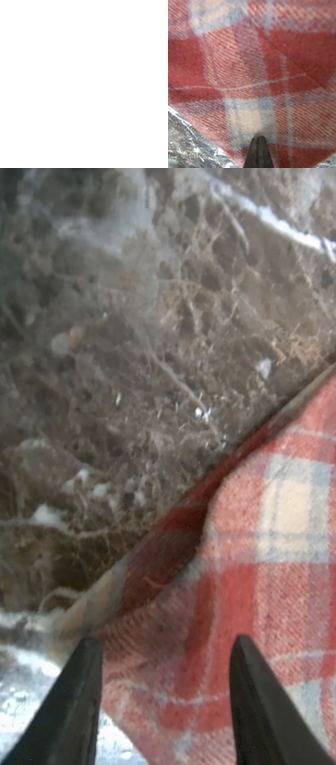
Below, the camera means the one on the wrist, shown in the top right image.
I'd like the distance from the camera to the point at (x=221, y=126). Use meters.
Roughly 0.090 m.
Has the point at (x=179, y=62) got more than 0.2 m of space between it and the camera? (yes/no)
no
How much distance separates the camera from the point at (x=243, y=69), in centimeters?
Depth: 6.9 cm.
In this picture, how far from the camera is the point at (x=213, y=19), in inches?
Depth: 2.4 in.
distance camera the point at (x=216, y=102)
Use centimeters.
8.6 cm or so.
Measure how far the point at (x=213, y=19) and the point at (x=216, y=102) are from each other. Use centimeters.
Looks like 5.4 cm.
